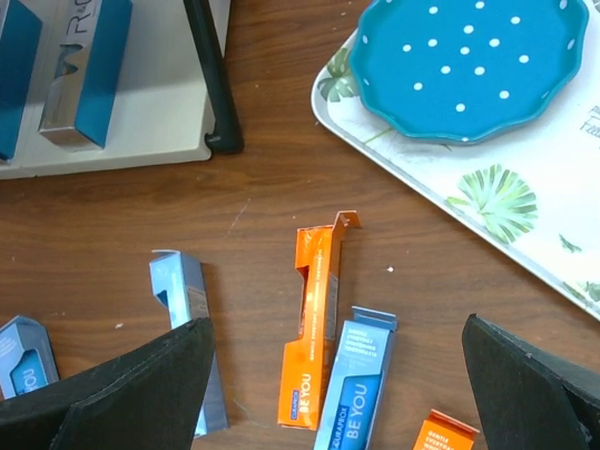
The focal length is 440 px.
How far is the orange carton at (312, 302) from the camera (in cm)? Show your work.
True span ≈ 16.0 cm
Edges: (287, 426), (329, 225)
Span in pixels = √((329 − 287)² + (426 − 225)²) = 205 px
Distance = focal length × true span / span in pixels = 440 × 16.0 / 205 = 34.3 cm
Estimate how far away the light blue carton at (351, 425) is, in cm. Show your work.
True span ≈ 4.2 cm
Edges: (321, 418), (373, 430)
Span in pixels = √((373 − 321)² + (430 − 418)²) = 53 px
Distance = focal length × true span / span in pixels = 440 × 4.2 / 53 = 34.9 cm
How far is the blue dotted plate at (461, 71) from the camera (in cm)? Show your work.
True span ≈ 18.4 cm
Edges: (353, 71), (577, 71)
Span in pixels = 577 − 353 = 224 px
Distance = focal length × true span / span in pixels = 440 × 18.4 / 224 = 36.1 cm
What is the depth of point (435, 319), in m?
0.357
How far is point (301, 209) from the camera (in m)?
0.410
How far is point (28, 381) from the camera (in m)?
0.418
